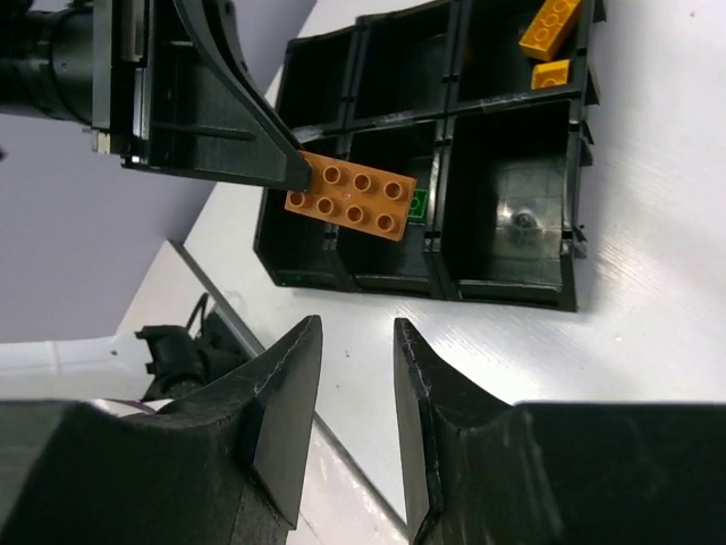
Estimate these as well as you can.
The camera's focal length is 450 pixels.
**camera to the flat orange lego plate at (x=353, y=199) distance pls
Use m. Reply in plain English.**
From the viewpoint of this photo, the flat orange lego plate at (x=353, y=199) is 0.223 m away.

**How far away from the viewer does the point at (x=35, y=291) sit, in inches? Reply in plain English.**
The camera is separated from the point at (x=35, y=291) by 26.9 in.

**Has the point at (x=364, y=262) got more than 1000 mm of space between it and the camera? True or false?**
False

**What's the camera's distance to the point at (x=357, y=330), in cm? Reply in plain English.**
The distance from the camera to the point at (x=357, y=330) is 53.3 cm.

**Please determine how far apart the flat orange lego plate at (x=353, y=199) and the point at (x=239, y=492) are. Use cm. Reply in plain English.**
As the crow flies, the flat orange lego plate at (x=353, y=199) to the point at (x=239, y=492) is 17.1 cm.

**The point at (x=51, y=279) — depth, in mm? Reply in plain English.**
The z-distance from the camera to the point at (x=51, y=279) is 691 mm.

